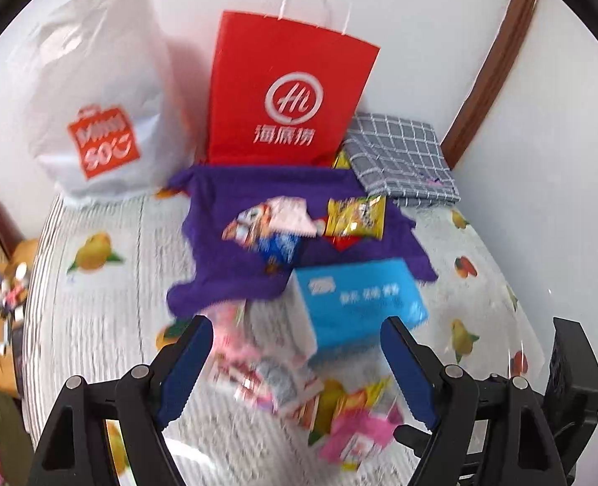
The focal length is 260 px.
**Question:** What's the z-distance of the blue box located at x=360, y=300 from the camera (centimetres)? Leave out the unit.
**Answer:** 25.3

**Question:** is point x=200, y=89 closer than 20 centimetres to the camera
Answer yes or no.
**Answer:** No

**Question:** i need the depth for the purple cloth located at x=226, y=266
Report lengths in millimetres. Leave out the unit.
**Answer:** 277

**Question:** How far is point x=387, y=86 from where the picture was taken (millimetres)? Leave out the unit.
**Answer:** 474

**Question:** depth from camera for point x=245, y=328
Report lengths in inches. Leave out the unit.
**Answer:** 9.7

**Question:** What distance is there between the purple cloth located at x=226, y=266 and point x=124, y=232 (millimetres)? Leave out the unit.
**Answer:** 162

